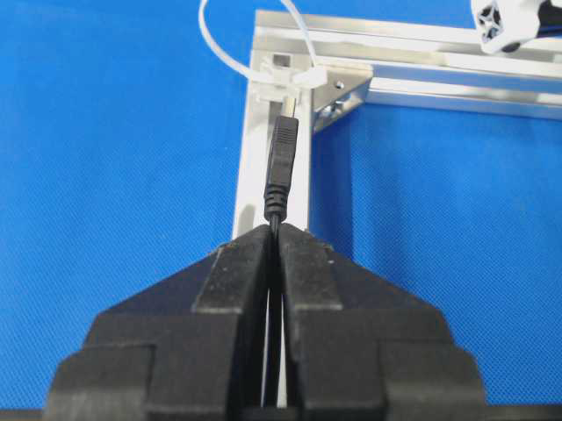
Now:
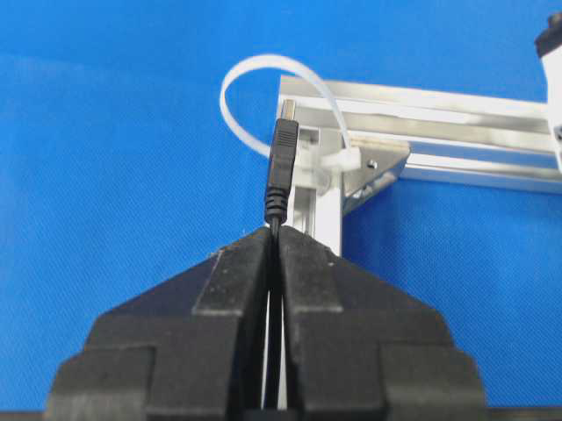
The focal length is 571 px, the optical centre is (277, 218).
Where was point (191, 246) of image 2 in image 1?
[179, 163]
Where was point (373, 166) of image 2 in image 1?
[340, 86]
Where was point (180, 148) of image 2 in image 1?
[167, 80]
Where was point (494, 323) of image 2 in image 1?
[449, 222]
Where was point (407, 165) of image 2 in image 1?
[371, 89]
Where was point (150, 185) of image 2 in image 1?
[140, 112]
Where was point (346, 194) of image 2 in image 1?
[315, 110]
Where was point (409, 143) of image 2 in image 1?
[372, 66]
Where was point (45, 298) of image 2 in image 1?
[48, 206]
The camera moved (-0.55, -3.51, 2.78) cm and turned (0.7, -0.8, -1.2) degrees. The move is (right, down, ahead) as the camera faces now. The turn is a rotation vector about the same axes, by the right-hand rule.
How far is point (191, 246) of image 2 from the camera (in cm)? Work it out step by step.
Same point in image 1: (179, 163)
Lens distortion: small
Without the rotation = (179, 163) rotated by (-0.7, 0.8, 1.2) degrees = (188, 168)
Disparity in y = 168 − 246 = -78 px
Pixels from centre = 168 − 218 = -50 px
Depth = (focal length × move down − pixels from centre × move ahead) ÷ disparity = (571 × (-3.51) − (-50) × 2.78) ÷ (-78) = (-2004.21 − (-139)) ÷ (-78) = -1865.21 ÷ (-78) = 23.9 cm
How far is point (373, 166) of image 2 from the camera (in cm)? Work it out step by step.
Same point in image 1: (340, 86)
Lens distortion: small
Without the rotation = (340, 86) rotated by (-0.7, 0.8, 1.2) degrees = (351, 95)
Disparity in y = 95 − 166 = -71 px
Pixels from centre = 95 − 218 = -123 px
Depth = (focal length × move down − pixels from centre × move ahead) ÷ disparity = (571 × (-3.51) − (-123) × 2.78) ÷ (-71) = (-2004.21 − (-341.94)) ÷ (-71) = -1662.27 ÷ (-71) = 23.4 cm
